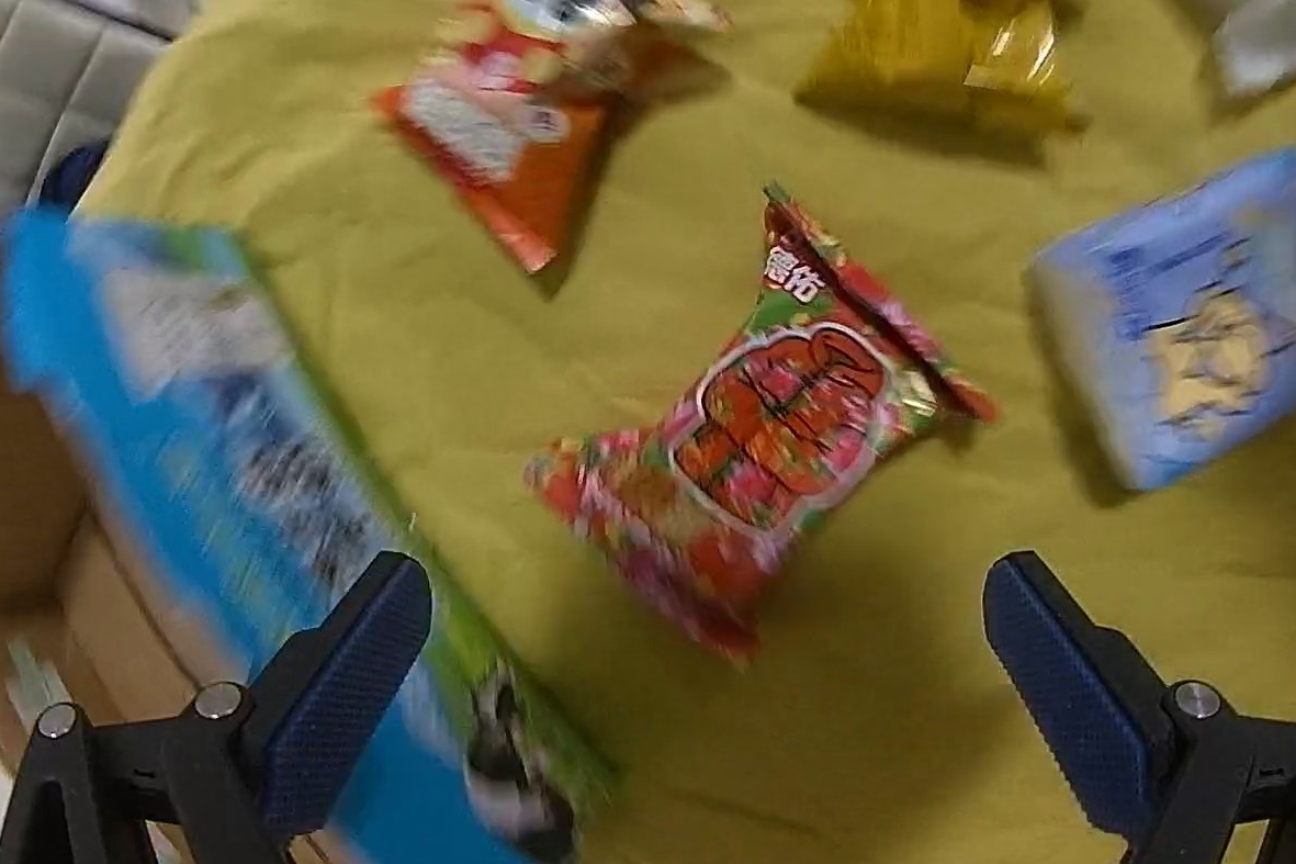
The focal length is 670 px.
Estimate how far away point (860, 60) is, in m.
0.165
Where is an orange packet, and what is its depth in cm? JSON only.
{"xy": [525, 96], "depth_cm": 17.7}
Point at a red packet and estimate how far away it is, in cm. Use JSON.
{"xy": [765, 425], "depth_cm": 18.0}
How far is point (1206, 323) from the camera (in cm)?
13.8
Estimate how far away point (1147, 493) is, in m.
0.167
